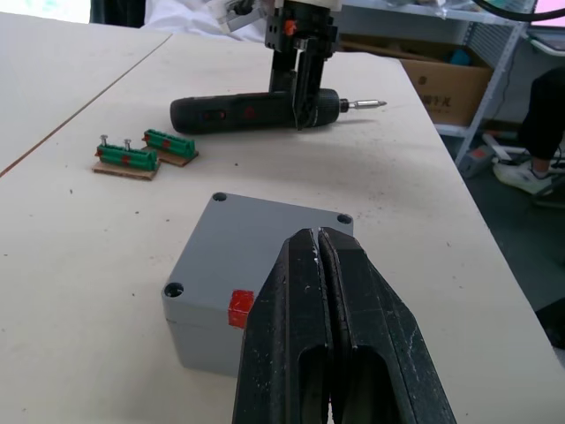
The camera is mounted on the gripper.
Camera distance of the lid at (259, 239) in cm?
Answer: About 16.7 cm
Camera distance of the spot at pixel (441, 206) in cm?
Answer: About 29.5 cm
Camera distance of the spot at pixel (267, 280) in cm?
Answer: About 7.4 cm
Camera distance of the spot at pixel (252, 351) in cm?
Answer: About 5.9 cm
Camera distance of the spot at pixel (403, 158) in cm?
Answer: About 35.1 cm
